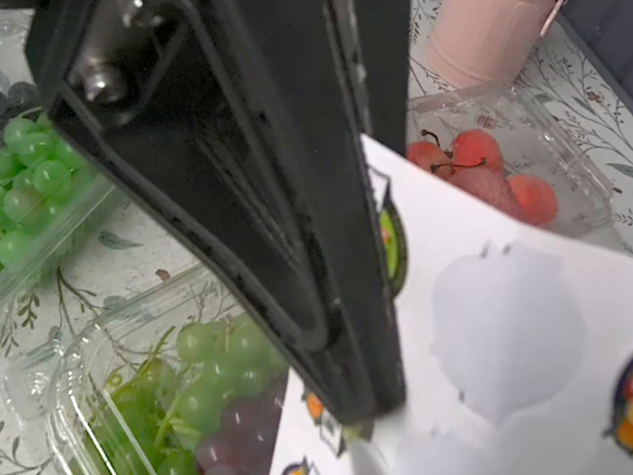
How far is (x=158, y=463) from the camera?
29.7cm

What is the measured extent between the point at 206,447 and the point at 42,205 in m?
0.147

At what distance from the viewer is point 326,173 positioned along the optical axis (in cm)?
8.7

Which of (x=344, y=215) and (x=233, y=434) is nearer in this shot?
(x=344, y=215)

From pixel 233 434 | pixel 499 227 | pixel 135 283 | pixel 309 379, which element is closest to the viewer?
pixel 499 227

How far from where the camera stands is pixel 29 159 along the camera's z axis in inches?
13.90

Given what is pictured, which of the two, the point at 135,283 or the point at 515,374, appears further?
the point at 135,283

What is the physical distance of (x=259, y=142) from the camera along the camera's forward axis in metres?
0.089

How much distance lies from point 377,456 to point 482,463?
1.9 centimetres

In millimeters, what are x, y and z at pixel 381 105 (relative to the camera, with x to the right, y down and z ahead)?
(10, -18, 93)

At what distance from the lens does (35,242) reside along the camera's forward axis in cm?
34.1

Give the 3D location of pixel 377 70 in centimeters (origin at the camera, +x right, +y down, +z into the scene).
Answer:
(0.9, -2.3, 9.3)

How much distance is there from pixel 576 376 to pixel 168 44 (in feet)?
0.242

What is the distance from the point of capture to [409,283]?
0.090 meters

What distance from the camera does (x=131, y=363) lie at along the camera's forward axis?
1.178ft

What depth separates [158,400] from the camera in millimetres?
315

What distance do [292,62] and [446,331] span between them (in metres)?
0.039
